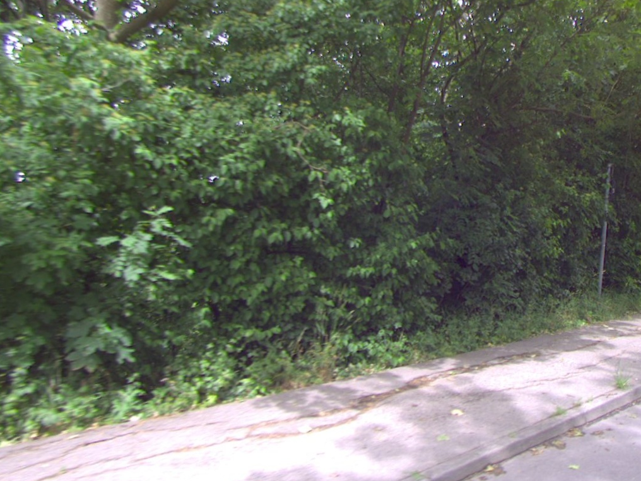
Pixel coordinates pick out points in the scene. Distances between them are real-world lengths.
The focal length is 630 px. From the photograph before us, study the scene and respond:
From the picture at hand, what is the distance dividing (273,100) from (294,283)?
1732 mm

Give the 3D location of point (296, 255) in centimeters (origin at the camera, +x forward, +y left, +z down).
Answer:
(664, 23, 16)

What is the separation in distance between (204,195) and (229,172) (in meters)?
0.29

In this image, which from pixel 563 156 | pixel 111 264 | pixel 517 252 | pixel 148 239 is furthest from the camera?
pixel 563 156

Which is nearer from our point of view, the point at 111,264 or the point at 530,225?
the point at 111,264

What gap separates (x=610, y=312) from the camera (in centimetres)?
1024

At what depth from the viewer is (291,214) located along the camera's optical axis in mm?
6459

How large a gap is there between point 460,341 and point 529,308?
1.54 m

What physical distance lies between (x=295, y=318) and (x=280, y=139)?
2.11 meters

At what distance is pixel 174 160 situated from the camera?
5279mm

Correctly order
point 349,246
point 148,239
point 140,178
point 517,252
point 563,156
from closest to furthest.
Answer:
point 140,178
point 148,239
point 349,246
point 517,252
point 563,156

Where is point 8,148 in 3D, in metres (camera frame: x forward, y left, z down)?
(5.56, 2.54, -0.73)

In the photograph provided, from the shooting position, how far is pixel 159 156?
5.37 meters

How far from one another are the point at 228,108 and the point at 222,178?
0.87 m

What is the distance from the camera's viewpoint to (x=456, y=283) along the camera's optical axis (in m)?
9.46

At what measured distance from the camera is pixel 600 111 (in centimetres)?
1133

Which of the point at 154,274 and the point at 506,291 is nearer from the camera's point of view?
the point at 154,274

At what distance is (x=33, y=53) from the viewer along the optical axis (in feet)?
14.2

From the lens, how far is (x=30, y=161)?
16.6 ft

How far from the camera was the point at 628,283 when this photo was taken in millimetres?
12046

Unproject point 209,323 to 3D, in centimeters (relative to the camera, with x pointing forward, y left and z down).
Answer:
(574, 97, 71)

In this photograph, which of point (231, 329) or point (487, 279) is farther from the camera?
point (487, 279)

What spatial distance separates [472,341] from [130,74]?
4.84 m
